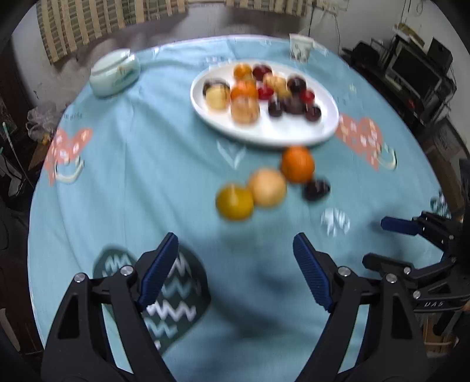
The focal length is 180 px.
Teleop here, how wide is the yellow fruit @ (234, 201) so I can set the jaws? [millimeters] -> Roughly 37 millimeters
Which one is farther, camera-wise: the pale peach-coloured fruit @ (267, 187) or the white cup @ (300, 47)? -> The white cup
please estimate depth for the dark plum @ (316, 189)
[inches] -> Roughly 7.5 inches
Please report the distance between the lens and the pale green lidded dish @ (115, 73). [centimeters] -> Roughly 26.8 centimeters
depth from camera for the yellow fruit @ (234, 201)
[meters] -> Roughly 0.175 meters
